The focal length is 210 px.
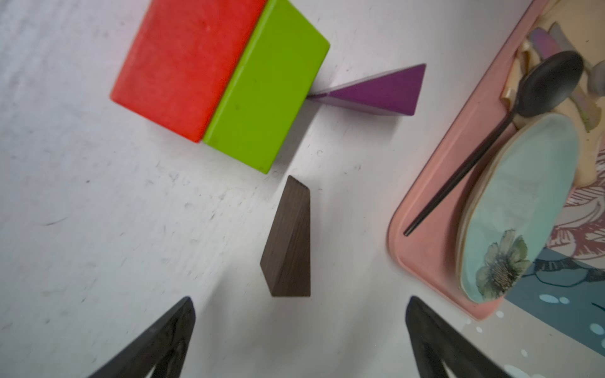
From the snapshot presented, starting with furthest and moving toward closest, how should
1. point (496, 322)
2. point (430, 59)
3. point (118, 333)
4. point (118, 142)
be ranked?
point (496, 322), point (430, 59), point (118, 333), point (118, 142)

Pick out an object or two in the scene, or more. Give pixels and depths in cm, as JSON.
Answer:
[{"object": "green brick", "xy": [265, 94], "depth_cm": 8.6}, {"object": "dark brown wedge", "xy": [289, 239], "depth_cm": 11.2}]

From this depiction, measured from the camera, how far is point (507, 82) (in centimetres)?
18.7

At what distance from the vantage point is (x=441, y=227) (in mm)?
208

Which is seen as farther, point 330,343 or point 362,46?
point 330,343

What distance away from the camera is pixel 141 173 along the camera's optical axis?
10.1cm

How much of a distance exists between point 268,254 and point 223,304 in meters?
0.05

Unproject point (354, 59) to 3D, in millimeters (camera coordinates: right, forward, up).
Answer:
(33, 129, 73)

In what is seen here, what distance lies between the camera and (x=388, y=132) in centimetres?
15.5

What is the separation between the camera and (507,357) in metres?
0.29

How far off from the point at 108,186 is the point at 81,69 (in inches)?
1.79

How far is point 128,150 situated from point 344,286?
0.17m

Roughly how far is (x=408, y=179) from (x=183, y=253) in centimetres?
17.1

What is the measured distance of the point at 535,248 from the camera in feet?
0.89

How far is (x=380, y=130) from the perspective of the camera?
0.497ft

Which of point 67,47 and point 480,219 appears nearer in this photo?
point 67,47

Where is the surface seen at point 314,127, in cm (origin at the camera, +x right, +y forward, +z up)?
(0.8, 13.1, 3.4)

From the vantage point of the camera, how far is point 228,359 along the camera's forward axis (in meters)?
0.15
